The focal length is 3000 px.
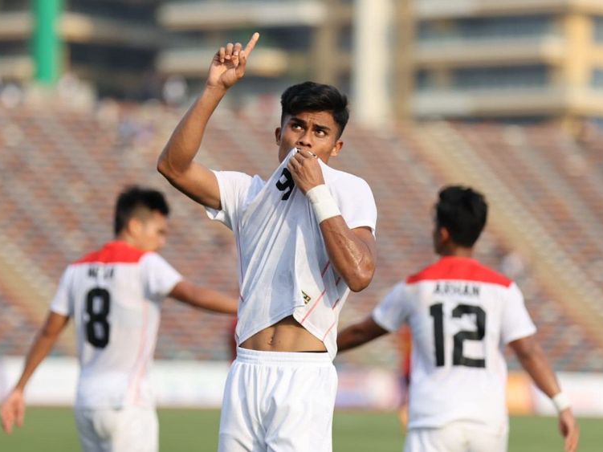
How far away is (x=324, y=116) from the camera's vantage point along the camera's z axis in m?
11.2

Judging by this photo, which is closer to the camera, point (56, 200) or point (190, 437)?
point (190, 437)

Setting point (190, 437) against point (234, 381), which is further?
point (190, 437)

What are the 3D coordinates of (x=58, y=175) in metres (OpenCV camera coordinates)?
(-5.36, -1.12, 66.17)

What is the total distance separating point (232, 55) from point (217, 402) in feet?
134

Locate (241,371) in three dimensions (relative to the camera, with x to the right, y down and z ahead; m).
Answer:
(-0.23, 0.55, 11.34)

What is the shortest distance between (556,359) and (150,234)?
45.1 m

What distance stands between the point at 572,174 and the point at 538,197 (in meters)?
3.14

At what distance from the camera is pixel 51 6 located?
71.9 metres

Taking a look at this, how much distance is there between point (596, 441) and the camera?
1548 inches

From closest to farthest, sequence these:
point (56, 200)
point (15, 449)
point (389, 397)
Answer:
point (15, 449) < point (389, 397) < point (56, 200)

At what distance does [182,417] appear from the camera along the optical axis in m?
45.8

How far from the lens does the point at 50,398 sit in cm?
5015

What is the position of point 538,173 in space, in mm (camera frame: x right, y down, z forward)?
(5986, -1319, 75890)

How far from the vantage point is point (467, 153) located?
76.4 meters

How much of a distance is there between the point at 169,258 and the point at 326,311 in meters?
51.3

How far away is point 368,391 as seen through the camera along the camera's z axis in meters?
53.1

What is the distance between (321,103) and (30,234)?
169 feet

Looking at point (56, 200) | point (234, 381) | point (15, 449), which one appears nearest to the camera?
point (234, 381)

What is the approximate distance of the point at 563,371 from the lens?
6083 cm

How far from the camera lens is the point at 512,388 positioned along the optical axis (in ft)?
176

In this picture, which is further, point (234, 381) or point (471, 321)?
point (471, 321)

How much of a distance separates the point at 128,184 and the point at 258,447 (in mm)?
54859
